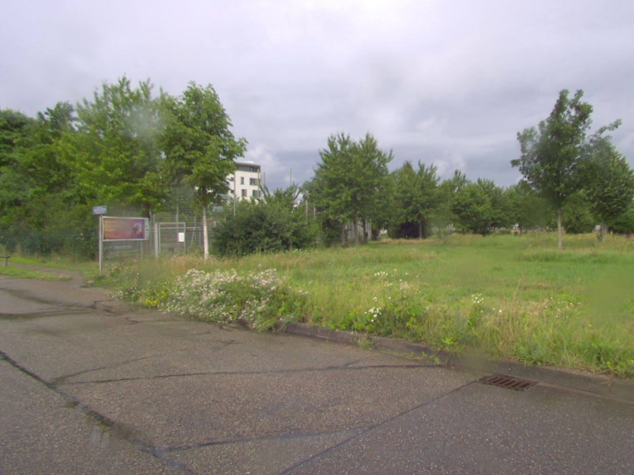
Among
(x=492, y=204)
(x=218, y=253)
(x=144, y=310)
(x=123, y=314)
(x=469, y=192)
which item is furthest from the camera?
(x=492, y=204)

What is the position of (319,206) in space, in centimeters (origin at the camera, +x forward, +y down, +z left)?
(3696, -239, -24)

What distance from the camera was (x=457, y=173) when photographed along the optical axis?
222 feet

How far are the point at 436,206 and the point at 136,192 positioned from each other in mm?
36440

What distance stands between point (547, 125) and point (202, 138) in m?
20.7

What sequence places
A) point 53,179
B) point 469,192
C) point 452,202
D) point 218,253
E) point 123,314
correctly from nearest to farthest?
point 123,314 < point 218,253 < point 53,179 < point 452,202 < point 469,192

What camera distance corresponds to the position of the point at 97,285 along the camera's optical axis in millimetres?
15136

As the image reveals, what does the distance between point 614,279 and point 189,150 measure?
15006 mm

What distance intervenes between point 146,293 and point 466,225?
60250 mm

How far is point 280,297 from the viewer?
8.06 metres

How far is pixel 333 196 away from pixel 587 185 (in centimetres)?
1781

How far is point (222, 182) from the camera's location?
56.6 feet

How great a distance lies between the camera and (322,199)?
1487 inches

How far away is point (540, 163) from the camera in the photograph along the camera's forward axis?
27.0 m

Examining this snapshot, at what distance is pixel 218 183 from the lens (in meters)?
18.2

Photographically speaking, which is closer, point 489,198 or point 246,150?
point 246,150

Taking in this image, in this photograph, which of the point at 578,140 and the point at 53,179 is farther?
the point at 53,179

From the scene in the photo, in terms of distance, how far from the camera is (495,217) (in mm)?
71266

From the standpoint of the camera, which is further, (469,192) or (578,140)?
(469,192)

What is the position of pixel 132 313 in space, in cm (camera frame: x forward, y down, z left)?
(1149, 174, 435)

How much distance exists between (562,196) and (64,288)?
85.4 feet

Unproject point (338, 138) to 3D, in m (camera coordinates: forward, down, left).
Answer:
(36.56, -7.50, -1.73)

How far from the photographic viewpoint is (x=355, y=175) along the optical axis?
35203 millimetres
